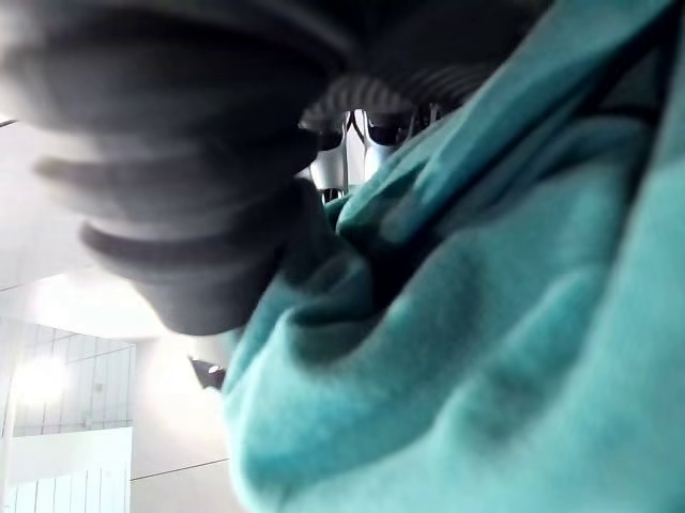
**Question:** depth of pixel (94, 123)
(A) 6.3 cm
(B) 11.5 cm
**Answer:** (A)

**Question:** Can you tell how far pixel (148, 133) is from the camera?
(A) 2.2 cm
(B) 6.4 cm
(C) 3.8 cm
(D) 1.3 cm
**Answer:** (B)

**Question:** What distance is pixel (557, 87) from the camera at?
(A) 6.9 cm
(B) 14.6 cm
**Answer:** (A)

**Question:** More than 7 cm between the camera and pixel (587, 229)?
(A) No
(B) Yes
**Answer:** (A)

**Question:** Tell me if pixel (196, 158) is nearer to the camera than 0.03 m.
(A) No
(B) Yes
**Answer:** (A)

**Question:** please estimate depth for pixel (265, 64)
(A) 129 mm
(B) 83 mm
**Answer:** (B)

